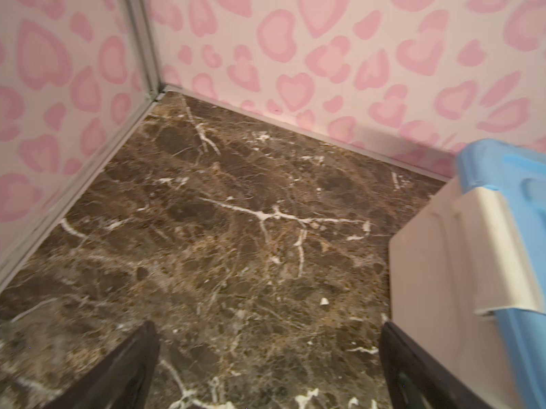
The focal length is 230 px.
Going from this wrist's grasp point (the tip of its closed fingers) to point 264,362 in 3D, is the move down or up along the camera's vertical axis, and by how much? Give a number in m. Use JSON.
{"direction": "down", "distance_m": 0.119}

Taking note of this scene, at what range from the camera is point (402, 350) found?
0.080 metres

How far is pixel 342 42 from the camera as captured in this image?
36.5 centimetres

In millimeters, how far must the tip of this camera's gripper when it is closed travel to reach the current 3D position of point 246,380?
206

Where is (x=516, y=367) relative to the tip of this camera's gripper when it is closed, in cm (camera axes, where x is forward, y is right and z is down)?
(5.2, 15.3, 4.3)

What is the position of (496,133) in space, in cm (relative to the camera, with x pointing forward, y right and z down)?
(41.7, 39.4, -11.8)

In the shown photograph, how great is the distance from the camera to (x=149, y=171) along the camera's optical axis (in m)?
0.360

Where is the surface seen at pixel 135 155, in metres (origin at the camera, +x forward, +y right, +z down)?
(0.370, -0.227, -0.075)

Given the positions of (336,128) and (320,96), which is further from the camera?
(336,128)

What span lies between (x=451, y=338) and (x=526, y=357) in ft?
0.225

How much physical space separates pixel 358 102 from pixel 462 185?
0.266 meters

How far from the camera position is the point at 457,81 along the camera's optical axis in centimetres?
37.2

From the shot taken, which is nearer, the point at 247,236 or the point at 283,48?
the point at 247,236

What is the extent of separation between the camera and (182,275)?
293mm

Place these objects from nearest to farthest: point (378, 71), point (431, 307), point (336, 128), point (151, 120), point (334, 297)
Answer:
point (431, 307) < point (334, 297) < point (378, 71) < point (151, 120) < point (336, 128)

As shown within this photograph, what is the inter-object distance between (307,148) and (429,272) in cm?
27.8

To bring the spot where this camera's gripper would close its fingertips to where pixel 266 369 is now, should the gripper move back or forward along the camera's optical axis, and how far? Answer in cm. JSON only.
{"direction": "forward", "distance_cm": 16.6}

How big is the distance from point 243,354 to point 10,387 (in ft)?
0.742

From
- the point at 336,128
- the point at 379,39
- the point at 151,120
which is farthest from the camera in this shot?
the point at 336,128

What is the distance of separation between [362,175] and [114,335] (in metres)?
0.436

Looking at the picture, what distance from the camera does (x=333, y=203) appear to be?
0.394 metres

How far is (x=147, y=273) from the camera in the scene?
11.28 inches

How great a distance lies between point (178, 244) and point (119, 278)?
77 mm

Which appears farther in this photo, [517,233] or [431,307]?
[431,307]

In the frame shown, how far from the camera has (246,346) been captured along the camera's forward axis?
0.268 meters

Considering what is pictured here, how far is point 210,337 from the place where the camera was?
0.265m

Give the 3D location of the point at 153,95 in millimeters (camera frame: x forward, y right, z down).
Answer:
(478, -254, -216)
